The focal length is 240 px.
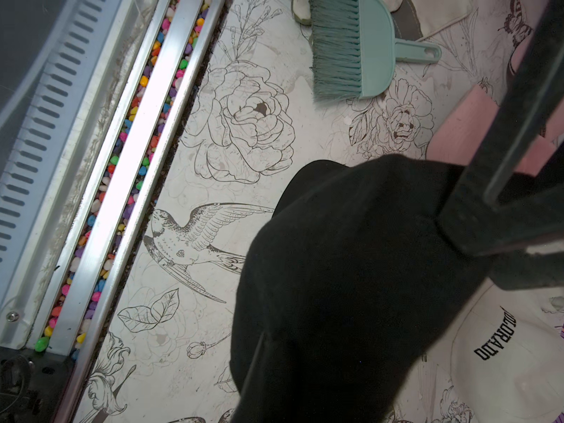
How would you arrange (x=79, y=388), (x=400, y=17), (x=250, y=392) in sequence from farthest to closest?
1. (x=400, y=17)
2. (x=79, y=388)
3. (x=250, y=392)

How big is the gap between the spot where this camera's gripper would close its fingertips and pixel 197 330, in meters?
0.229

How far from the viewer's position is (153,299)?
27.2 cm

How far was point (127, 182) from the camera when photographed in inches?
10.13

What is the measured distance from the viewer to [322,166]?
29.8 cm

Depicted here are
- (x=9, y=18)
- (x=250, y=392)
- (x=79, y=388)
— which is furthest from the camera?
(x=79, y=388)

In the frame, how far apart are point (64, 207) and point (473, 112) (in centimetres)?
49.5

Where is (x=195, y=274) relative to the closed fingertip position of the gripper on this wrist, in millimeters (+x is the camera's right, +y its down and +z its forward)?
(-102, 20, 185)

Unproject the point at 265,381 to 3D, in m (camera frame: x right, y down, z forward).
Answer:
(-0.005, 0.044, 0.067)

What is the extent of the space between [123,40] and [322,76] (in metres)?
0.218

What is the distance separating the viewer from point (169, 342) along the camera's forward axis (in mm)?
278

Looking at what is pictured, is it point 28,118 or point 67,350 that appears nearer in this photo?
point 28,118

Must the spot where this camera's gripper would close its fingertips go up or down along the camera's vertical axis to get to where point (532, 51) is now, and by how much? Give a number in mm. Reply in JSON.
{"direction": "up", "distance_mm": 92}

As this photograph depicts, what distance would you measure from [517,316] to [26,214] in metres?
0.630

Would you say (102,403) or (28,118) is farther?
(102,403)

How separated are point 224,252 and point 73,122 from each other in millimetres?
200

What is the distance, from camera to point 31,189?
0.235 m

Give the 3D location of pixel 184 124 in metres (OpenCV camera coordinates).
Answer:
(-0.111, -0.092, 0.268)

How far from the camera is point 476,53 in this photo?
1.175 ft

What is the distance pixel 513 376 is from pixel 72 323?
1.758 ft

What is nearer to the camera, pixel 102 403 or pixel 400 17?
pixel 102 403

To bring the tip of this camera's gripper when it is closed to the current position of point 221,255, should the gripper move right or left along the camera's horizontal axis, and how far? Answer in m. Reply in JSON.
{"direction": "left", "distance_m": 0.073}

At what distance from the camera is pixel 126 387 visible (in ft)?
0.888

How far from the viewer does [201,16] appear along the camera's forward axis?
0.880 feet

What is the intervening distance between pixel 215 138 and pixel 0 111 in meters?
0.200

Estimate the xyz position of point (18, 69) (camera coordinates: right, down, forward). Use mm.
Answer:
(-256, -129, 226)

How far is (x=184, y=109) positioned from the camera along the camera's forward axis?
26.7cm
